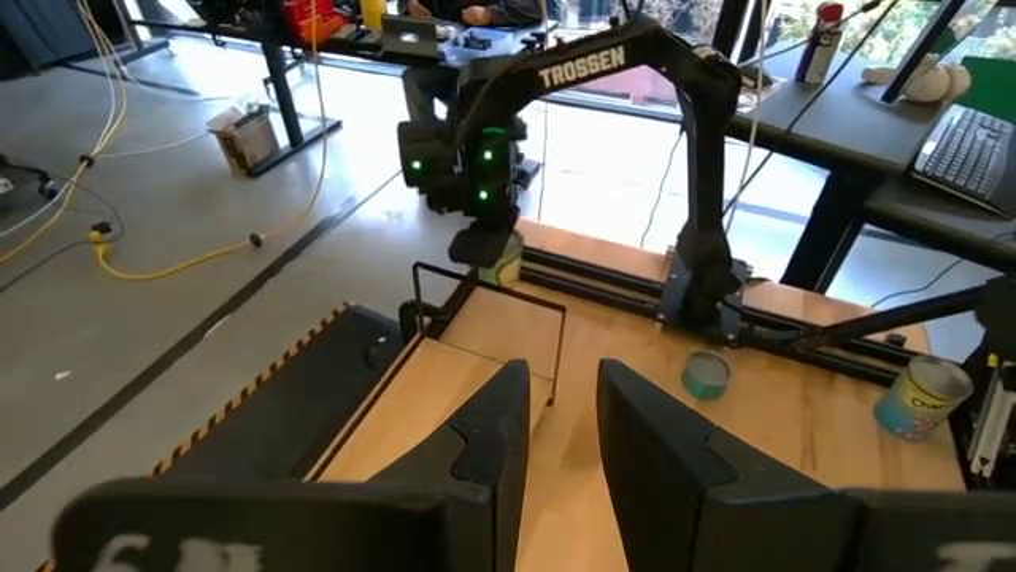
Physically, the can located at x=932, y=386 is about 11.3 cm in length.
